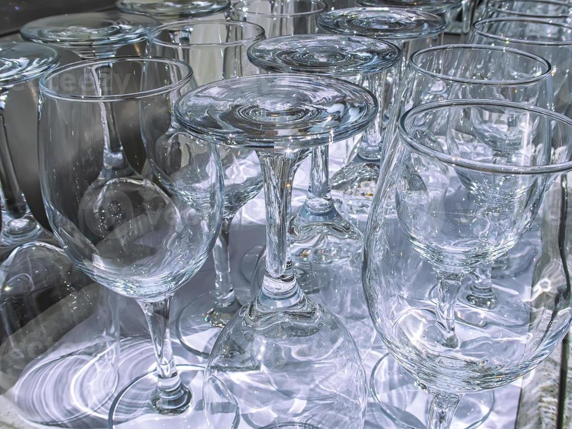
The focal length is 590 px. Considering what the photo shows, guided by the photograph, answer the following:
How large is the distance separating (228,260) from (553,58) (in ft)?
0.96

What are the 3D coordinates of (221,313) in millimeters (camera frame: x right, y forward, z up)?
(-52, 469, -79)

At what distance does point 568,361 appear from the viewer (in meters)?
0.40

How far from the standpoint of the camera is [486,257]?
0.30 m

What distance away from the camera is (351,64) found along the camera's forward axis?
0.35 meters

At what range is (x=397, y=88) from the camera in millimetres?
486

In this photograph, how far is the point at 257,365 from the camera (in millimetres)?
325

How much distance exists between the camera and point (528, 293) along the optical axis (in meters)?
0.29

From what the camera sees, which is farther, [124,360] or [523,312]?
[124,360]

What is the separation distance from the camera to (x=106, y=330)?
44 centimetres

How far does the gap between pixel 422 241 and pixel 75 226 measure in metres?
0.18

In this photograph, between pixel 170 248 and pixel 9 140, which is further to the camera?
pixel 9 140

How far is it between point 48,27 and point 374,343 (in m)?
0.34

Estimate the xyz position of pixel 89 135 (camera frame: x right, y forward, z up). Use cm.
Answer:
(-10, 31, 4)

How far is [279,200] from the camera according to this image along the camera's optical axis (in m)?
0.30

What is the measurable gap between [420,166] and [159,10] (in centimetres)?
36

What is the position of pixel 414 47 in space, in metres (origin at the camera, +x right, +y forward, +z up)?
(0.11, 0.52, 0.15)

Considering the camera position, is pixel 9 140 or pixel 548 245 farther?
pixel 9 140

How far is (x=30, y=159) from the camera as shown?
59 cm

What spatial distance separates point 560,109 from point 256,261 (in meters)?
0.27

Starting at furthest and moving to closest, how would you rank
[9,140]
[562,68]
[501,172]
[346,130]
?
[9,140] → [562,68] → [346,130] → [501,172]

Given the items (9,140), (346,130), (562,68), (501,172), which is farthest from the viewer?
(9,140)

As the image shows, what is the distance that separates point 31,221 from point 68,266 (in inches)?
1.7
